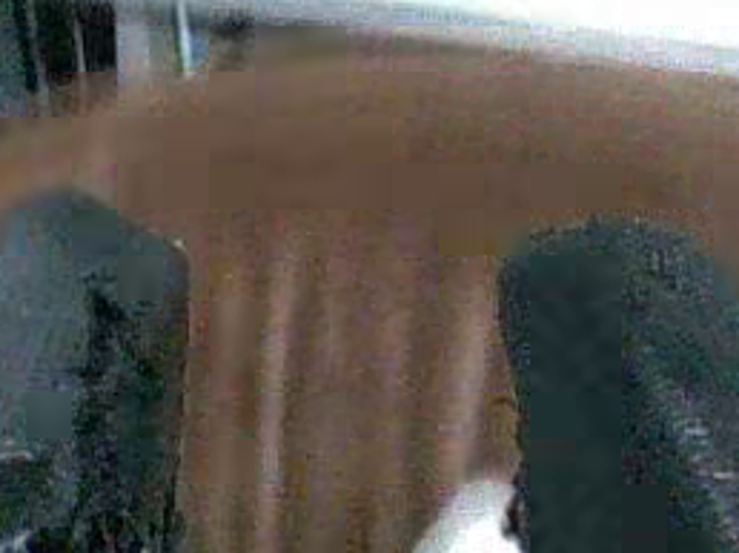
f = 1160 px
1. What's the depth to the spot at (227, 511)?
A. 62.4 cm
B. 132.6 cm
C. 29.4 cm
A.
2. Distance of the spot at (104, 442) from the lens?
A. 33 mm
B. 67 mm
B.
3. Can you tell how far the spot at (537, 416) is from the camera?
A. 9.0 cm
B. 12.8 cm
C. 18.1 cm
A.
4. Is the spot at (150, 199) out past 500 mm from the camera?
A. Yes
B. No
A.
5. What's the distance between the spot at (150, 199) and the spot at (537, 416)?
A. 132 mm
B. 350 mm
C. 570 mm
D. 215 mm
C.
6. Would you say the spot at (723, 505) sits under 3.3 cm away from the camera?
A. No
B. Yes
A.
